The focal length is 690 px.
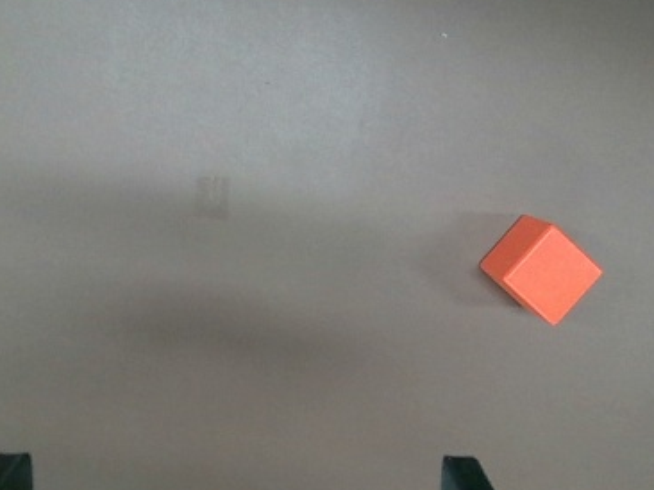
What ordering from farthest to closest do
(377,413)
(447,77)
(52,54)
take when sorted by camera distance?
(377,413) > (447,77) > (52,54)

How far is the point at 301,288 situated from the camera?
49.5cm

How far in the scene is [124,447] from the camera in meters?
0.499

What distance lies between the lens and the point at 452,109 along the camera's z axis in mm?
488

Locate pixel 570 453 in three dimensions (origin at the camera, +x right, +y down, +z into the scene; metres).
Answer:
(0.184, 0.157, 0.544)

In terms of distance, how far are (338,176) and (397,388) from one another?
0.162 m

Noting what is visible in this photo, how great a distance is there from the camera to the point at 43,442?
490mm

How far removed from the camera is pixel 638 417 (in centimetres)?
54.6

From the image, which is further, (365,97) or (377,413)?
(377,413)

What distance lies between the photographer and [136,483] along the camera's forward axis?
504mm

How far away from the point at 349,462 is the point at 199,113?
276 millimetres

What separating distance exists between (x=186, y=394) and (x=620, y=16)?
0.408 m

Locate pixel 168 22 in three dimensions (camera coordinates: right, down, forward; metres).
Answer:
(-0.107, -0.150, 0.453)

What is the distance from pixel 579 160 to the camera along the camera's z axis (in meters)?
0.506

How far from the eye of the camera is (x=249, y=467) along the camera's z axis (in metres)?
0.513

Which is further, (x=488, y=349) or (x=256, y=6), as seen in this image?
(x=488, y=349)

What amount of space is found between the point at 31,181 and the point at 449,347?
0.319m

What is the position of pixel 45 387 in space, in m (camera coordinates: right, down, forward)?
(-0.200, 0.101, 0.484)

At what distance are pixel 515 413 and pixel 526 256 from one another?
0.453 feet

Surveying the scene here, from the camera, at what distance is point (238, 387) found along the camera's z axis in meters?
0.502

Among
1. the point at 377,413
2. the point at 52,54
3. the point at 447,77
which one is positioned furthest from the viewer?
the point at 377,413

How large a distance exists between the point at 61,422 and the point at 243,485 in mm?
140

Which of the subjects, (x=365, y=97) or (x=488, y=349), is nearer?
(x=365, y=97)
